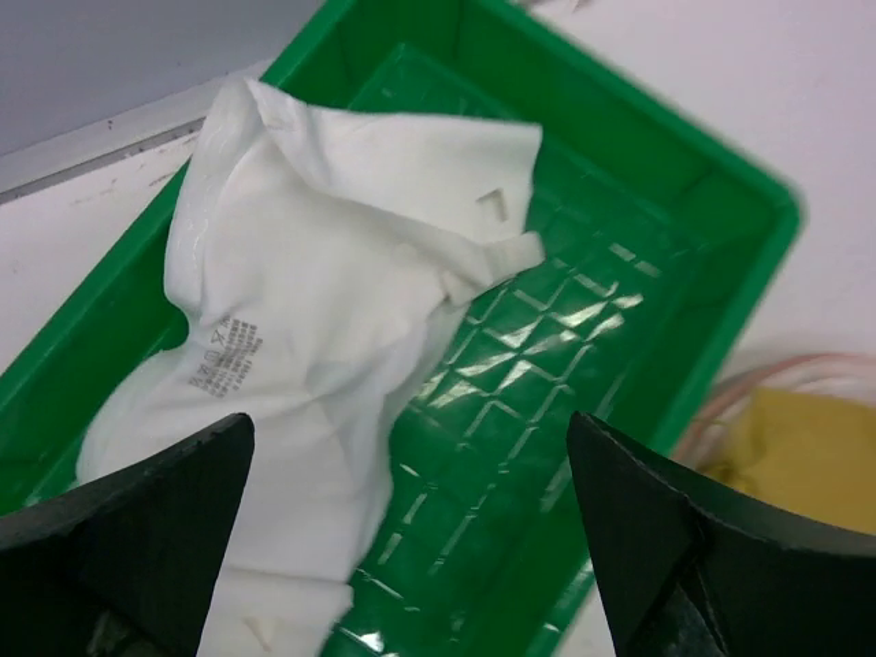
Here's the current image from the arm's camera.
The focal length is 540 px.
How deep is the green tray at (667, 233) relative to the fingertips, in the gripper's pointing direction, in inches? Approximately 6.4 inches
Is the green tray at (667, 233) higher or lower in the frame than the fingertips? Higher
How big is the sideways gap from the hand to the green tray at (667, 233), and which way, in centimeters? 13.5 centimeters to the right
